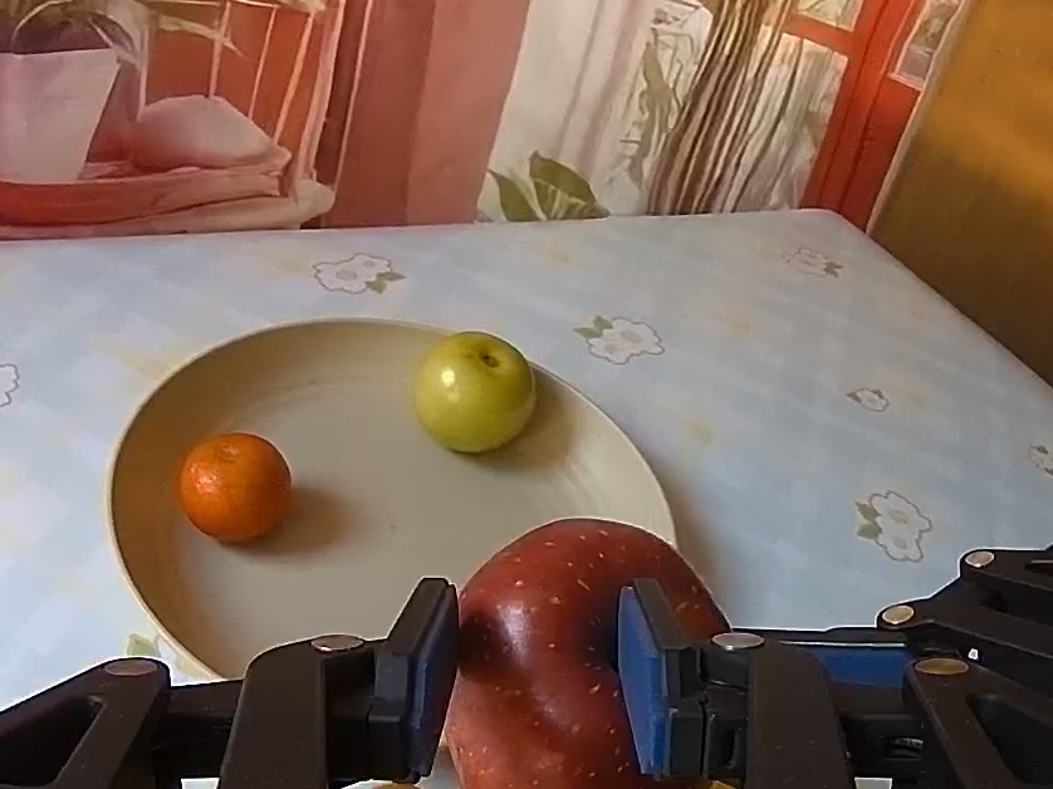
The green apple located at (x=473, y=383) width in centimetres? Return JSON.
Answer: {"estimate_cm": 4.7}
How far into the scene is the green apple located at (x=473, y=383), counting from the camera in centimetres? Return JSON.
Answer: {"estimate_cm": 35.3}
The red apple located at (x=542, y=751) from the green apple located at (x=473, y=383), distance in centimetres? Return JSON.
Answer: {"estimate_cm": 21.7}
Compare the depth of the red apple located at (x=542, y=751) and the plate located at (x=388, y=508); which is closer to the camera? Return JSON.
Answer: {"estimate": "red apple"}
